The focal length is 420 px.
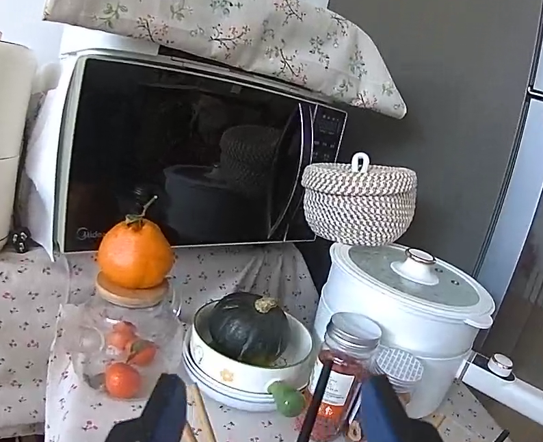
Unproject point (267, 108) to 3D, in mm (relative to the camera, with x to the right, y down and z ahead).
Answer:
(-6, -166, 603)

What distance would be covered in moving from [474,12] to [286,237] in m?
0.577

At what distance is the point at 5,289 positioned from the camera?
1.546ft

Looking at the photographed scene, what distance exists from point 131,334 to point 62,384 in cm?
12.9

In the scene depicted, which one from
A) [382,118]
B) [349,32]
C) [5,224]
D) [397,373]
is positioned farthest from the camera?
[382,118]

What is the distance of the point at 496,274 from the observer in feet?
2.201

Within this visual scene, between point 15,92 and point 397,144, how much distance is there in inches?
27.19

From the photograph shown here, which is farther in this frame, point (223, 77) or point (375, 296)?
point (223, 77)

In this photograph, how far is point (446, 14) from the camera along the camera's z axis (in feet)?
2.384

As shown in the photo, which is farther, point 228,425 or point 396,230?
point 396,230

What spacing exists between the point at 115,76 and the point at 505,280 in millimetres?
681

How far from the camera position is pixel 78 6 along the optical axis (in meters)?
0.340

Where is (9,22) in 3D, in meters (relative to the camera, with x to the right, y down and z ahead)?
(-0.454, -0.369, 0.577)

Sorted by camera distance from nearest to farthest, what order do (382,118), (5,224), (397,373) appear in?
(397,373)
(5,224)
(382,118)

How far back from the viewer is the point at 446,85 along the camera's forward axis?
0.742 meters

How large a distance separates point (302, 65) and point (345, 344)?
1.293 ft

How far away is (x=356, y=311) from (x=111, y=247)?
0.281 meters

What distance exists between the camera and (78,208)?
1.545 feet

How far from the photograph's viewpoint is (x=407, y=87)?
2.649ft

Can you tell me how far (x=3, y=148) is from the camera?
1.489 feet

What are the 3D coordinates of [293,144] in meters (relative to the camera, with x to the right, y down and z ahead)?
(0.034, -0.123, 0.661)

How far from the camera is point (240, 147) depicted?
0.603 meters

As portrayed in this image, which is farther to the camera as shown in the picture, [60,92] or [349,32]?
[349,32]
